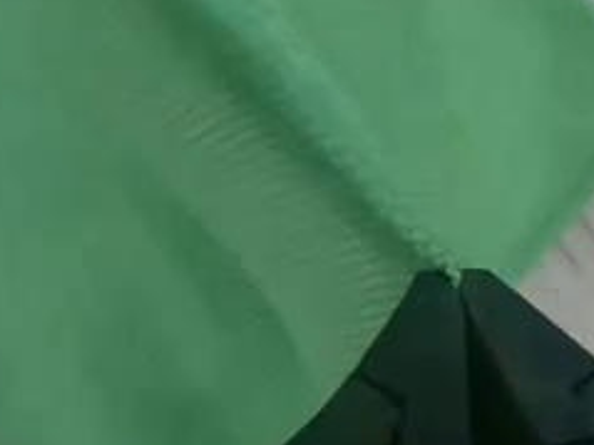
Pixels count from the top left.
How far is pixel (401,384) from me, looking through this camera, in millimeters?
Maybe 73 mm.
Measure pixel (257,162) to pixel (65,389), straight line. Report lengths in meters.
I get 0.064 m.
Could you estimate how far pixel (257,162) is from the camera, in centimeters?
18.5 cm.
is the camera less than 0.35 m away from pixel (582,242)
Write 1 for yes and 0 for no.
1
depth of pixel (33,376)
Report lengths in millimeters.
Depth: 179 mm.
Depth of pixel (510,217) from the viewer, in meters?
Roughly 0.193 m from the viewpoint.
